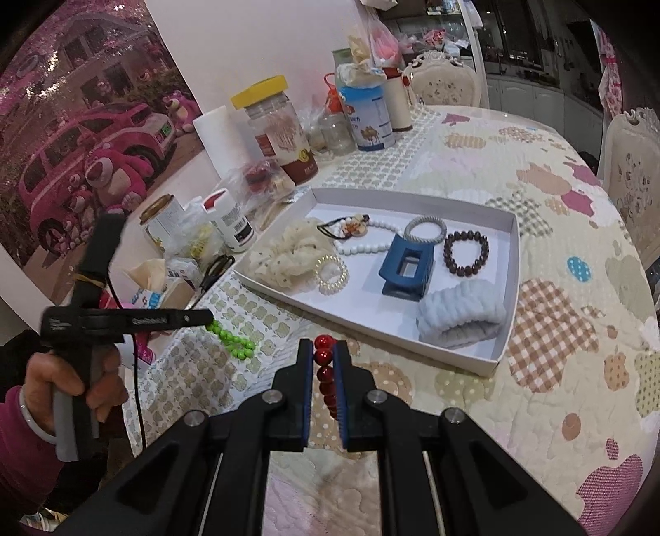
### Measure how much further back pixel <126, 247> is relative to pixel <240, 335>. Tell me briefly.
7.7 centimeters, approximately.

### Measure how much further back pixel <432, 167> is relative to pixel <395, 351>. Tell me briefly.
19.3 centimeters, approximately.

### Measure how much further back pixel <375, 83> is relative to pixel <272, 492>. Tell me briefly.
23.8 centimeters, approximately.

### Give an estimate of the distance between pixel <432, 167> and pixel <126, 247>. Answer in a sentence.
They're about 61.2 centimeters apart.

